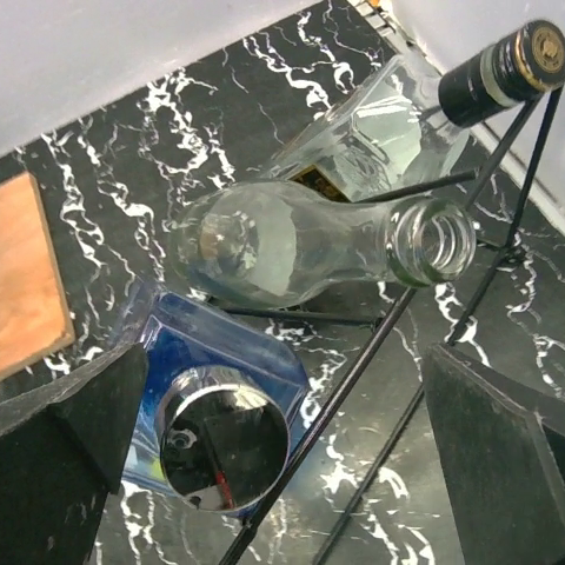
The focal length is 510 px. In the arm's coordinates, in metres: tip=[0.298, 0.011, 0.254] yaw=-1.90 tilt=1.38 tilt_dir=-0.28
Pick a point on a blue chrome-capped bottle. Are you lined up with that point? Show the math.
Blue chrome-capped bottle: pixel (219, 430)
Going straight down, the gripper lands at: (353, 474)
Error right in the picture: about -0.010 m
Error up in the picture: about -0.024 m (measured in the arm's xy plane; from this camera angle, the point appears above the landing spot)
Picture right, in the arm's axes = (cos(yaw), sin(yaw)) = (cos(-1.90), sin(-1.90)) = (-0.323, -0.946)
Picture up, in the arm's axes = (-sin(yaw), cos(yaw)) = (0.946, -0.323)
Move = error right * picture right + error up * picture up = -0.010 * (-0.323, -0.946) + (-0.024) * (0.946, -0.323) = (-0.019, 0.017) m
Goal = tip + move = (0.298, 0.011) + (-0.019, 0.017) = (0.279, 0.028) m
Length of the move = sqrt((-0.019)^2 + 0.017^2) = 0.025 m
Lined up (within 0.02 m)? 0.025 >= 0.02, so no
